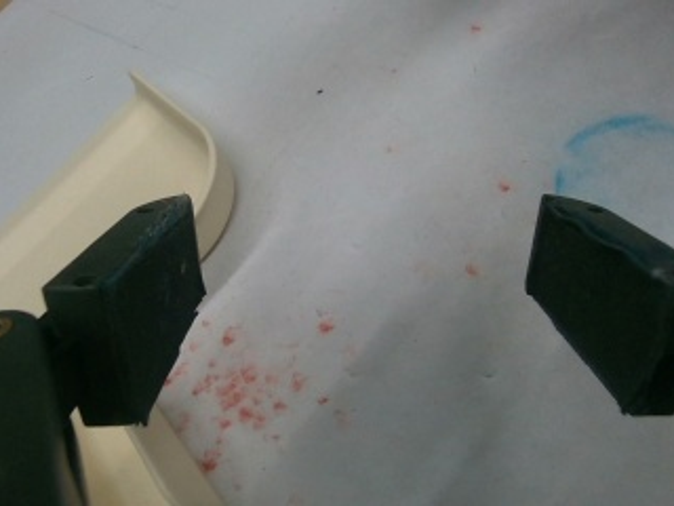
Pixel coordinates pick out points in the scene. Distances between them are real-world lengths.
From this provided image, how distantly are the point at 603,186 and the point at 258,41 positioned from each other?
159mm

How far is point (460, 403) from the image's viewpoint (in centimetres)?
11.7

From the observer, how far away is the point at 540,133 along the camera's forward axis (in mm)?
144

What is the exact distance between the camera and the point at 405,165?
15.4 centimetres

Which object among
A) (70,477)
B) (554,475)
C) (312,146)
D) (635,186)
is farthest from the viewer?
(312,146)

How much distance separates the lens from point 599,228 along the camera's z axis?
0.258 feet

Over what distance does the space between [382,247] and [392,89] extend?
66 millimetres

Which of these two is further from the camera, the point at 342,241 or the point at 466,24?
the point at 466,24

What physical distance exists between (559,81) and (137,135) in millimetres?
170

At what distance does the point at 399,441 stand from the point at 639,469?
54 millimetres

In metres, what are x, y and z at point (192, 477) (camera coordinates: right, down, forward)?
(-0.040, 0.062, 0.126)

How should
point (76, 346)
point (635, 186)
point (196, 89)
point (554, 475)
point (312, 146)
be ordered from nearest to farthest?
point (76, 346), point (554, 475), point (635, 186), point (312, 146), point (196, 89)

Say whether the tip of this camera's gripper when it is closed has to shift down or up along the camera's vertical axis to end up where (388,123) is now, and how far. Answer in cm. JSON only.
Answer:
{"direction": "up", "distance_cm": 4.2}

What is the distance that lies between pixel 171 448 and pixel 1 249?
0.426 feet

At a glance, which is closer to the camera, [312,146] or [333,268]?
[333,268]

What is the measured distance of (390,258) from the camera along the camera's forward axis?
14.1 centimetres

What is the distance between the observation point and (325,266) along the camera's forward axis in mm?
147

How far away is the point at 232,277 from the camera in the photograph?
0.16m

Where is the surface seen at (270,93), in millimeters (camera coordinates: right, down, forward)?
(-28, -66, 191)

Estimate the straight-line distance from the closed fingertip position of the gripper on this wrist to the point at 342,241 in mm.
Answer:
42

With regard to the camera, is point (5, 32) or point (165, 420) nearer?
point (165, 420)

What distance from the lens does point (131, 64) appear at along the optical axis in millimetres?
234

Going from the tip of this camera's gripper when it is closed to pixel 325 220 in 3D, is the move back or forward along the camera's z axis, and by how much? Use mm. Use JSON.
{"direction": "forward", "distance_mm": 47}

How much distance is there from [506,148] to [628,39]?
0.06m

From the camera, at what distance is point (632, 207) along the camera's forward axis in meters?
0.12

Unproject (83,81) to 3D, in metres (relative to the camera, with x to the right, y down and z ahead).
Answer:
(-0.134, -0.091, 0.241)

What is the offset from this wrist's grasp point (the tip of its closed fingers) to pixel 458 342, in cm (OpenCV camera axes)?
(2.7, 2.9, 1.6)
